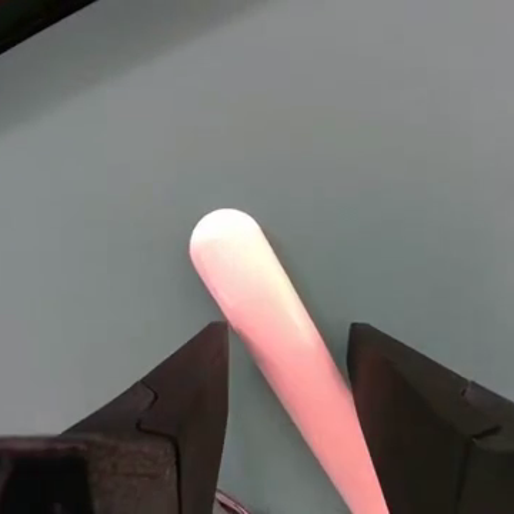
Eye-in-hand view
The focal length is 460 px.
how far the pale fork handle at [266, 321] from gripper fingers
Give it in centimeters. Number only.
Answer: 0.9
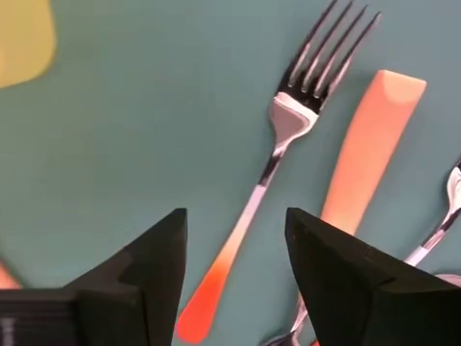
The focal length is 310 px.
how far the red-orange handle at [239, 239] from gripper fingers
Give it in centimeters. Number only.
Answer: 4.6
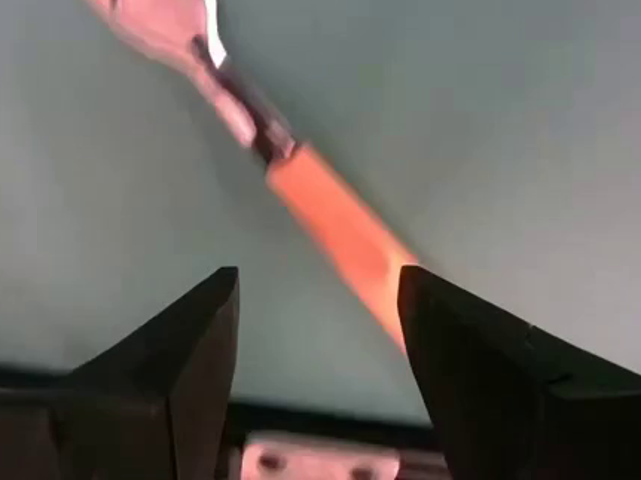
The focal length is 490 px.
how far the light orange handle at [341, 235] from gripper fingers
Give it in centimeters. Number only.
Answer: 1.9
